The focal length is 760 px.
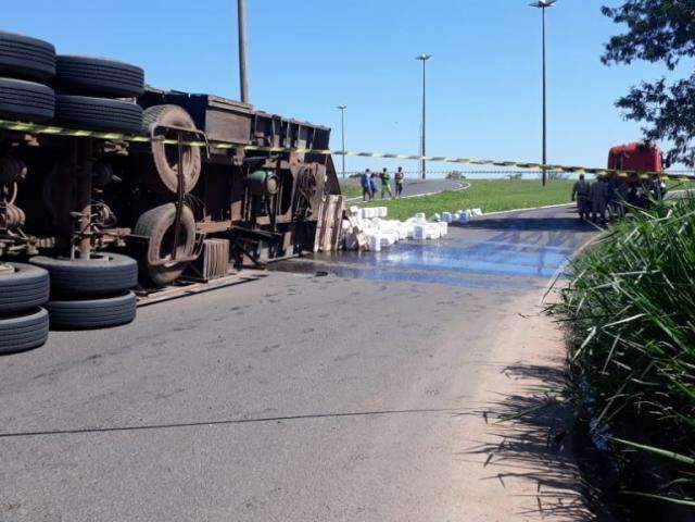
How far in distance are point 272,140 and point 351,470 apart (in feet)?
33.0

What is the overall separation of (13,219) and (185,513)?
16.9ft

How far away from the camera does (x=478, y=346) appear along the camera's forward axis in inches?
310

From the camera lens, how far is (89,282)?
316 inches

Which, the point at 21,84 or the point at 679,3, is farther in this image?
the point at 679,3

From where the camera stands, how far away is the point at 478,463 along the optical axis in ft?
15.1

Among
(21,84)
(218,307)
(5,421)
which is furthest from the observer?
(218,307)

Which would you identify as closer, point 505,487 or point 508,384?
point 505,487

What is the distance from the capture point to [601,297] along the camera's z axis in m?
4.94

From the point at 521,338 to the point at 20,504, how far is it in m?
5.68

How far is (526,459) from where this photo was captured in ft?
15.4

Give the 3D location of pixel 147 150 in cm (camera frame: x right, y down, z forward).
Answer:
(-261, -143, 992)

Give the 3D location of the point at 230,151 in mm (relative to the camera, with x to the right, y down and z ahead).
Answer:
(-1890, -1767, 12352)

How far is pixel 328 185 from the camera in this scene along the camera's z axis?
17.4 m

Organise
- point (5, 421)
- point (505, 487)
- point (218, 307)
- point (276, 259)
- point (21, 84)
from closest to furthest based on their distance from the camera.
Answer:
point (505, 487) < point (5, 421) < point (21, 84) < point (218, 307) < point (276, 259)

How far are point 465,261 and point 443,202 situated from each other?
22798mm

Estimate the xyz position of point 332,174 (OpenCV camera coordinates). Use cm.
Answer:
(-34, -198, 1752)

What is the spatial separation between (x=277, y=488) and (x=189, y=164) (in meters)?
7.22

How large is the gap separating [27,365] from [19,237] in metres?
2.00

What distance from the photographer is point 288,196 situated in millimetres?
14961

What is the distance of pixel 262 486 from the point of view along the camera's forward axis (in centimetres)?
417

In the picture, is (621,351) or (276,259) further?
(276,259)

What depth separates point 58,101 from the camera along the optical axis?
807 centimetres
